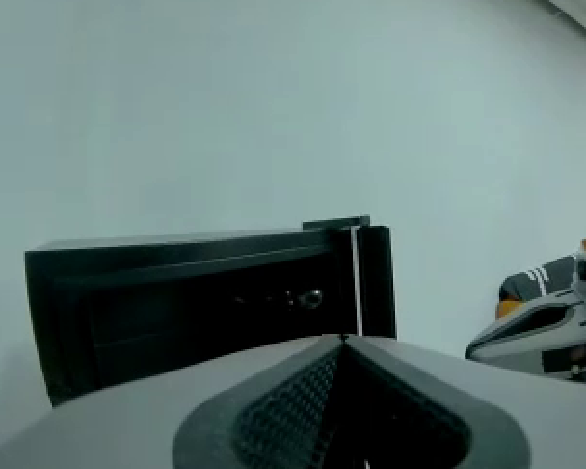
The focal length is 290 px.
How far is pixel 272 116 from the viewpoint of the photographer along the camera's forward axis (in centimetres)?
100.8

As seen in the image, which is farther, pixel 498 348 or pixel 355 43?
pixel 355 43

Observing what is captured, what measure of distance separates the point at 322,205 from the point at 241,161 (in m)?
0.34

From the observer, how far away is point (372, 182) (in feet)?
3.66

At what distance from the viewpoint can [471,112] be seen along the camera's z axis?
1.21m

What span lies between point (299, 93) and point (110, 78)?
0.69 metres

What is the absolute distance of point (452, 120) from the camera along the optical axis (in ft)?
3.88

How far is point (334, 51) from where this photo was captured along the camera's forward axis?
1.03 m

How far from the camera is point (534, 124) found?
4.333ft

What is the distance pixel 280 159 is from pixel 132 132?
52.4cm

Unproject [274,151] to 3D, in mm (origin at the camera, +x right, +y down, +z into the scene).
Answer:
(-70, -297, 1021)

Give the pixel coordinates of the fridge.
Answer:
[197, 303]

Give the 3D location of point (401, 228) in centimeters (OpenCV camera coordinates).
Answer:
(45.3, -1.7, 116.1)

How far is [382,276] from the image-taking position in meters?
0.38

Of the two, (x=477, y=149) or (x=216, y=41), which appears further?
(x=477, y=149)

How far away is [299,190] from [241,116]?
1.113 ft

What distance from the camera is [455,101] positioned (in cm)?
118.2
